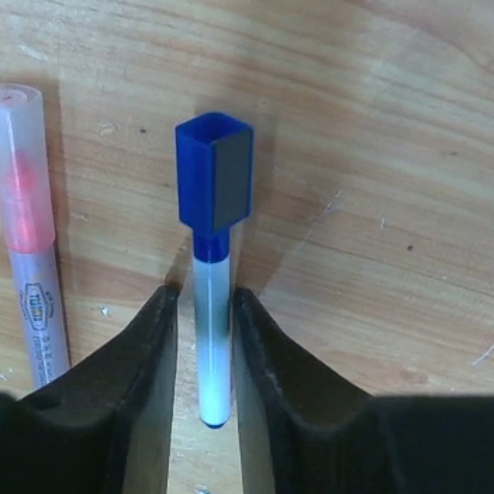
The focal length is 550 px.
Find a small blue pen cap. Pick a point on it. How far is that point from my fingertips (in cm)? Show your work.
Where the fingertips would meet: pixel (186, 299), depth ≈ 14.9 cm
Small blue pen cap: pixel (216, 145), depth ≈ 10.6 cm
Forward = object depth - fingertip depth = 10.6 - 14.9 = -4.3 cm
Right of the fingertips ≈ 0.8 cm
Down from the fingertips ≈ -3.5 cm
Distance = √(forward² + right² + down²) = √((-4.3)² + 0.8² + (-3.5)²) = 5.6 cm
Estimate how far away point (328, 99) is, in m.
0.11
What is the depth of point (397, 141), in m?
0.12
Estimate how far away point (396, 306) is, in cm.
14.7
